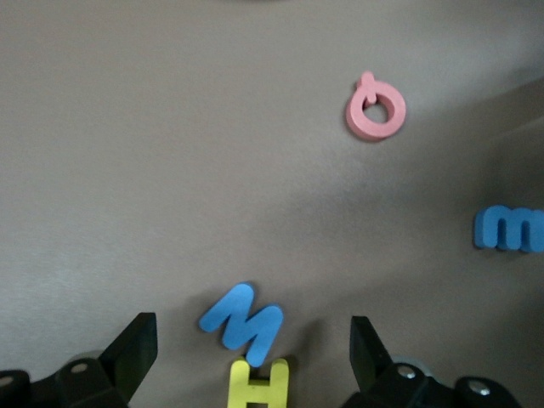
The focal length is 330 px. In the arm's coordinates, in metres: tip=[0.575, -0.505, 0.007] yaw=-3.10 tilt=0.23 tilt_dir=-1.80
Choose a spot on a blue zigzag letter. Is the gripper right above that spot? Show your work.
Blue zigzag letter: pixel (259, 329)
Going straight down, the gripper lands at: (253, 330)
Offset right in the picture ≈ 0.002 m
Offset up in the picture ≈ 0.001 m
Picture right, in the arm's axes = (cos(yaw), sin(yaw)) = (cos(-3.10), sin(-3.10)) = (-0.999, -0.042)
Picture up, in the arm's axes = (-sin(yaw), cos(yaw)) = (0.042, -0.999)
Move = offset right * picture right + offset up * picture up = 0.002 * (-0.999, -0.042) + 0.001 * (0.042, -0.999) = (-0.002, -0.001) m
Target = tip + move = (0.575, -0.505) + (-0.002, -0.001) = (0.573, -0.506) m
Length of the move = sqrt((-0.002)^2 + (-0.001)^2) = 0.002 m
Lined up (within 0.02 m)? 0.002 < 0.02, so yes
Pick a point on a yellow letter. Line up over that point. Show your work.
Yellow letter: pixel (246, 390)
Going straight down, the gripper lands at: (253, 330)
Offset right in the picture ≈ -0.004 m
Offset up in the picture ≈ -0.029 m
Picture right, in the arm's axes = (cos(yaw), sin(yaw)) = (cos(-3.10), sin(-3.10)) = (-0.999, -0.042)
Picture up, in the arm's axes = (-sin(yaw), cos(yaw)) = (0.042, -0.999)
Move = offset right * picture right + offset up * picture up = -0.004 * (-0.999, -0.042) + (-0.029) * (0.042, -0.999) = (0.003, 0.029) m
Target = tip + move = (0.575, -0.505) + (0.003, 0.029) = (0.578, -0.476) m
Length of the move = sqrt(0.003^2 + 0.029^2) = 0.029 m
Already lined up (within 0.02 m)? 0.029 >= 0.02, so no
